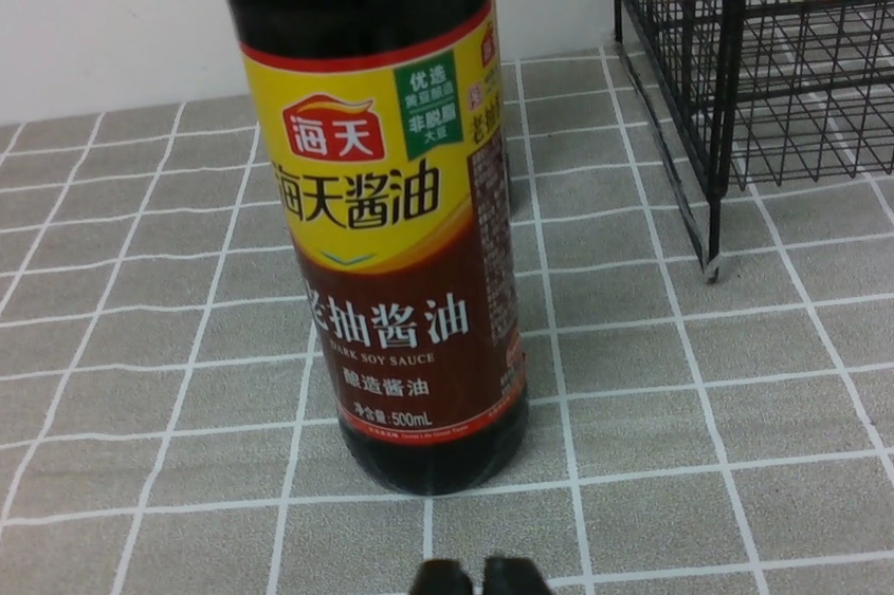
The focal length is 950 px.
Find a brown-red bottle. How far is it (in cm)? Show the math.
Pixel: (407, 264)
Edge pixels: (294, 250), (510, 232)
Apparent size = √((510 − 294)² + (250 − 232)²) = 217 px
Real size ≈ 5.9 cm
Distance from the camera = focal length × real size / apparent size = 950 × 5.9 / 217 = 25.8 cm
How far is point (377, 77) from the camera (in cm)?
21.1
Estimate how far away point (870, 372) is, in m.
0.332
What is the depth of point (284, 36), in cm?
20.8
